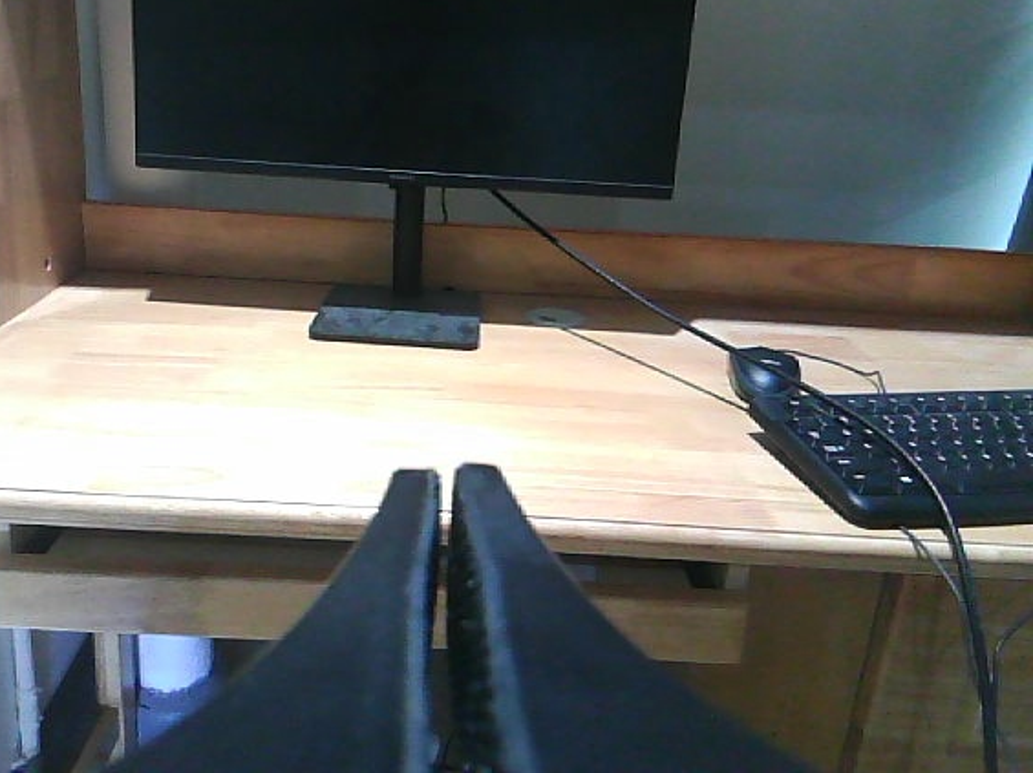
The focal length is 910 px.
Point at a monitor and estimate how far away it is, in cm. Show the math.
Pixel: (414, 33)
Endpoints: (136, 123), (679, 123)
Span in the image = 679 - 136 = 543 px
Actual span ≈ 52.7 cm
Depth = focal length × actual span / span in the image = 910 × 52.7 / 543 = 88.3 cm
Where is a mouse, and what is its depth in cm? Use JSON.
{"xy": [763, 375], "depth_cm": 81.9}
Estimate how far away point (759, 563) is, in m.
0.620
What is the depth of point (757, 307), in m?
1.089
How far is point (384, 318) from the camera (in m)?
0.945
